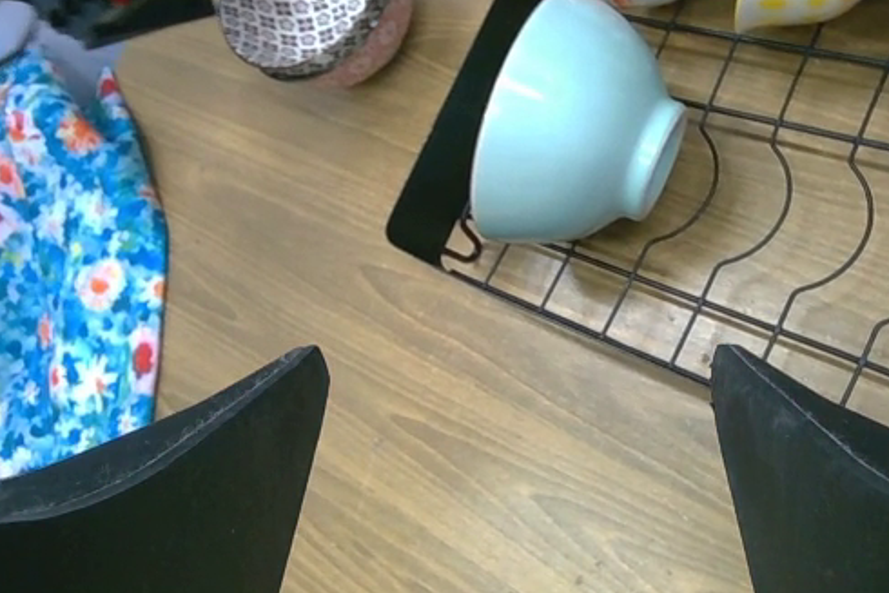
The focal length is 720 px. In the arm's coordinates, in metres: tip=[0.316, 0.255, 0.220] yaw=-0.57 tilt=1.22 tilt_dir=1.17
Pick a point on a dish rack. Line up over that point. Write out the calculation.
Dish rack: pixel (879, 222)
Going straight down, the gripper lands at: (720, 435)
Offset right in the picture: about 0.080 m
Offset up in the picture: about 0.089 m
Picture right, in the arm's axes = (cos(yaw), sin(yaw)) = (cos(-0.57), sin(-0.57)) = (0.842, -0.540)
Picture up, in the arm's axes = (-sin(yaw), cos(yaw)) = (0.540, 0.842)
Move = offset right * picture right + offset up * picture up = 0.080 * (0.842, -0.540) + 0.089 * (0.540, 0.842) = (0.115, 0.032) m
New position = tip + move = (0.316, 0.255) + (0.115, 0.032) = (0.431, 0.287) m
Length of the move = sqrt(0.115^2 + 0.032^2) = 0.119 m
Lined up to begin with (within 0.02 m)? 0.119 >= 0.02, so no
